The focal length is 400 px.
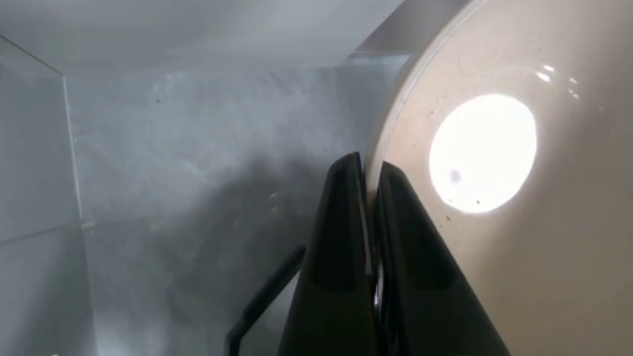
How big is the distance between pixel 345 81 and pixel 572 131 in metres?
0.59

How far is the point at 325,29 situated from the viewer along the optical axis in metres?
0.47

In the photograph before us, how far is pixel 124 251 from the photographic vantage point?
658mm

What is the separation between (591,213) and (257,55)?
19.20 inches

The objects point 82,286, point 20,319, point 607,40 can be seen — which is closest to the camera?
point 607,40

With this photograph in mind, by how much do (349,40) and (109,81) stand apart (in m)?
0.38

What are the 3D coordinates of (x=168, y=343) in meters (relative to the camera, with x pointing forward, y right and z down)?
(0.697, -0.259, 0.290)

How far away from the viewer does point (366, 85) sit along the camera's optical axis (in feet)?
2.42

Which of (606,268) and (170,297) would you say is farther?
(170,297)

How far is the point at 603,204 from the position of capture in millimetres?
158

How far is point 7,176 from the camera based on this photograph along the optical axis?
45.3 centimetres

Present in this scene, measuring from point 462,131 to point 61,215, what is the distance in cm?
59.9

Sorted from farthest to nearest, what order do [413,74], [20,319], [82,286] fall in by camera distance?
[82,286] > [20,319] > [413,74]

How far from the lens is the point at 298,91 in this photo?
0.71 m

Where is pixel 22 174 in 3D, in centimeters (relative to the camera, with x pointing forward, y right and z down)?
(48.5, -34.8, -0.4)

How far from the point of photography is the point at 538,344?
0.15m

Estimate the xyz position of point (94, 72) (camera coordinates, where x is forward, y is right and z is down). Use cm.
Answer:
(57.7, -31.1, -14.8)

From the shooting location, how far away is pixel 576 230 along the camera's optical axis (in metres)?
0.16

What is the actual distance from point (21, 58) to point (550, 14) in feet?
1.75

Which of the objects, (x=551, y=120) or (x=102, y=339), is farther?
(x=102, y=339)

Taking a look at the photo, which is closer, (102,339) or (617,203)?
(617,203)

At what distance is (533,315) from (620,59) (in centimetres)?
10.3

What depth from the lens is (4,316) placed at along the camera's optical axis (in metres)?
0.43
